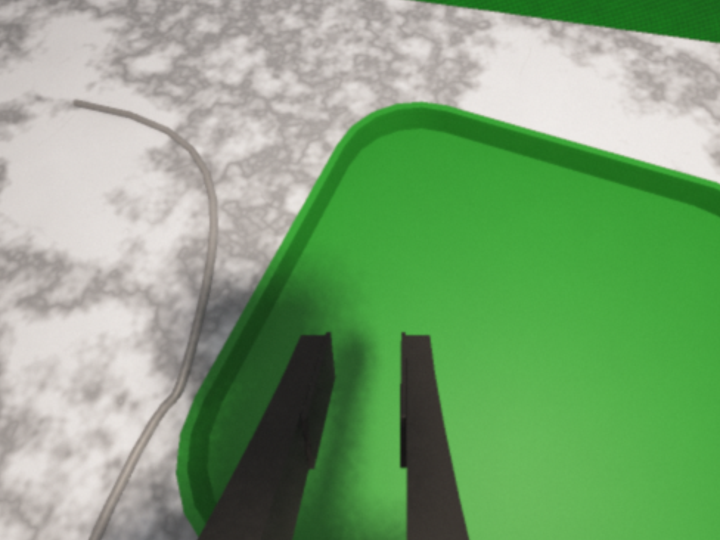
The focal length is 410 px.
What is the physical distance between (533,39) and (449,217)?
0.160m

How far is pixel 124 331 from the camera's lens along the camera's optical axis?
0.229m

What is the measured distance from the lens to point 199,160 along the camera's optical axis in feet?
0.861

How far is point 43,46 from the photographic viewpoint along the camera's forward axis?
1.071ft

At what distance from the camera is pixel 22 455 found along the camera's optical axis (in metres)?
0.210

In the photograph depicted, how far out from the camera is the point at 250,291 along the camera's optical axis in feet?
0.748

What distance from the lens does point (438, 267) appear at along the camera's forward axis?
8.47 inches

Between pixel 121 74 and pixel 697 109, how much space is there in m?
0.383

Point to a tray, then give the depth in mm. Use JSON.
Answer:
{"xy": [554, 396], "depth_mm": 181}

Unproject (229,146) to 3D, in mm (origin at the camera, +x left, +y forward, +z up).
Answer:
(78, 270, 76)

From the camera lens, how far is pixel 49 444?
0.210m

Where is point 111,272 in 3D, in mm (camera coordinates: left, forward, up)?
(132, 244, -2)

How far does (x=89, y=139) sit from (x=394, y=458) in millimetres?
268

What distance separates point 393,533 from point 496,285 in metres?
0.124

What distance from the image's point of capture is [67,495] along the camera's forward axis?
0.657 ft
